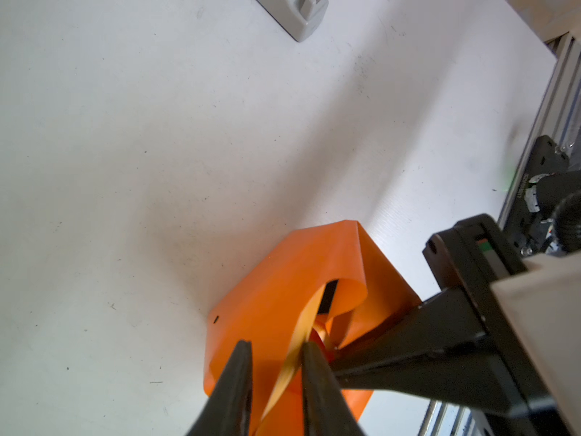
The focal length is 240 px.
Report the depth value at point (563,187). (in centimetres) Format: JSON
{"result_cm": 37}
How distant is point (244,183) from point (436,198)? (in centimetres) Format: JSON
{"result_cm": 27}
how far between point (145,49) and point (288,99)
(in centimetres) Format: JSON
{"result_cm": 16}
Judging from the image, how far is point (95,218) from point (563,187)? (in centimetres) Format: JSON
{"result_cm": 59}
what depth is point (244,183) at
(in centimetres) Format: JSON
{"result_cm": 27}
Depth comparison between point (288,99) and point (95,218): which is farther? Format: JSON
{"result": "point (288,99)"}
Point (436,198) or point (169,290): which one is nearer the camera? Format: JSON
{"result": "point (169,290)"}
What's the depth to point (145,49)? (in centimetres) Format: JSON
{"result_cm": 25}
